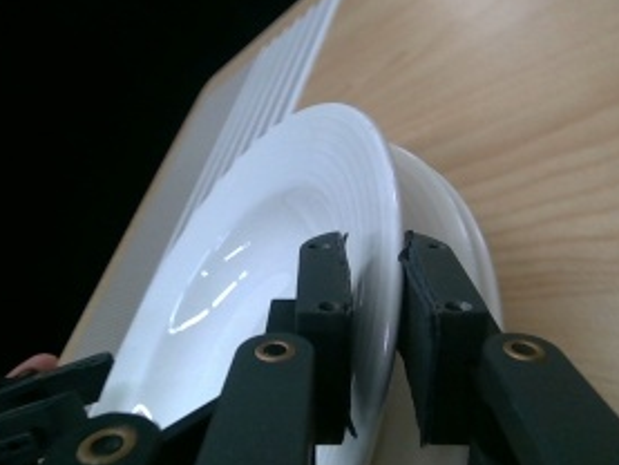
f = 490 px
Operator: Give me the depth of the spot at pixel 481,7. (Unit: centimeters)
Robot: From where the picture was taken, the spot at pixel 481,7 is about 26.1 cm away.
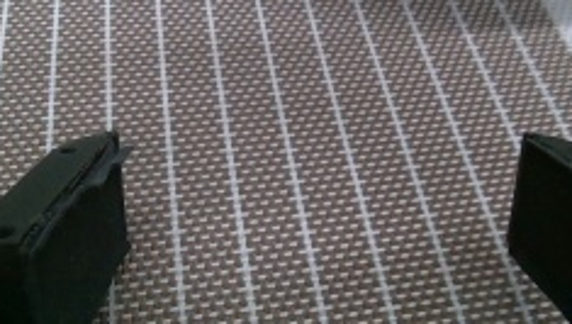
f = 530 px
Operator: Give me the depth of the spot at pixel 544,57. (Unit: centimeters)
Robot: From where the picture was taken, the spot at pixel 544,57 is about 13.3 cm away.
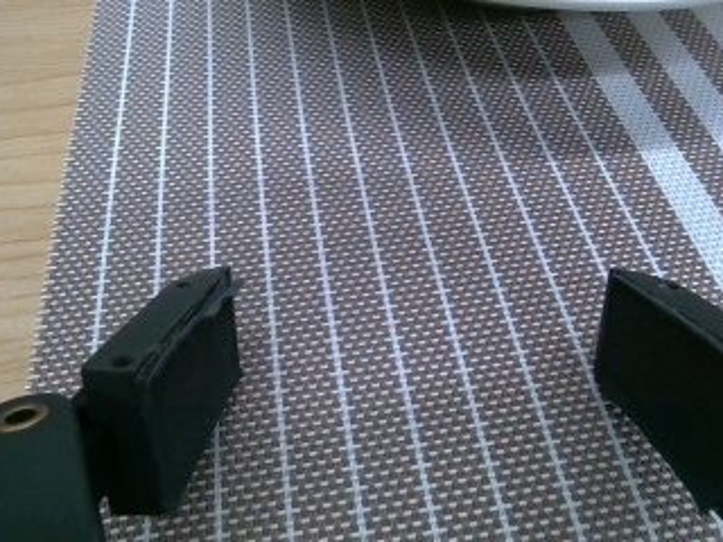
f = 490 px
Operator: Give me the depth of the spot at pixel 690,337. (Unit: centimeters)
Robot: From where the picture was taken, the spot at pixel 690,337 is about 6.7 cm away.
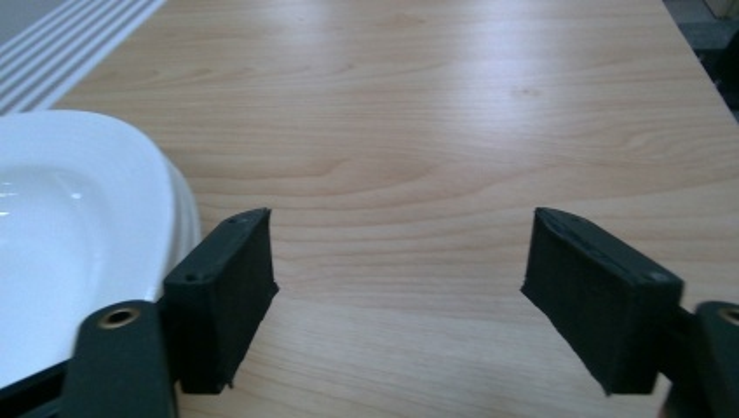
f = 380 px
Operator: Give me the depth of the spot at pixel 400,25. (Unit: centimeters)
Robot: From where the picture was taken, the spot at pixel 400,25 is about 29.7 cm away.
